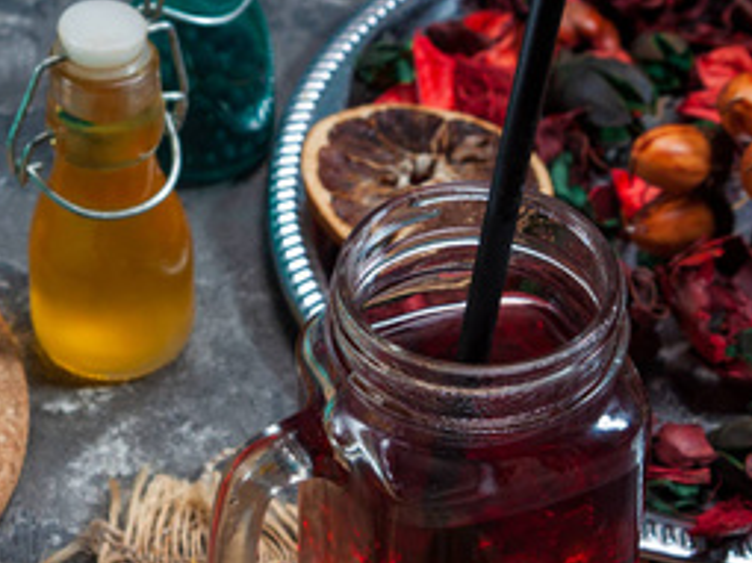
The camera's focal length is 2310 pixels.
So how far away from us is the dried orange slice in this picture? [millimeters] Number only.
704
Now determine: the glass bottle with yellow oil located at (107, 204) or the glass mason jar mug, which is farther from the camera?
glass bottle with yellow oil
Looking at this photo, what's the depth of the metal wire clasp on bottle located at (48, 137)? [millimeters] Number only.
661
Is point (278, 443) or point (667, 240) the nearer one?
point (278, 443)
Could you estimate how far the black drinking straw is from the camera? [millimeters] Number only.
496
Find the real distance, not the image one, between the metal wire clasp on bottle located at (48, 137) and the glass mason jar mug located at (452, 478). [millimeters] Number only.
187
